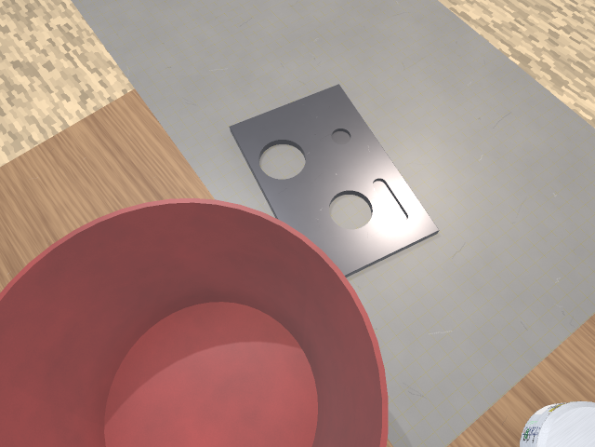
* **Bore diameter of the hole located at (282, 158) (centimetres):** 5
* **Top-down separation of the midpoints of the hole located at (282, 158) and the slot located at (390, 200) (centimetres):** 11
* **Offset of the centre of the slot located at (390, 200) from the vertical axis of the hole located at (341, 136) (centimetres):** 9
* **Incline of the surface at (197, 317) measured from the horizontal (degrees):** 0
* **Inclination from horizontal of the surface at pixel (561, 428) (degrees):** 0
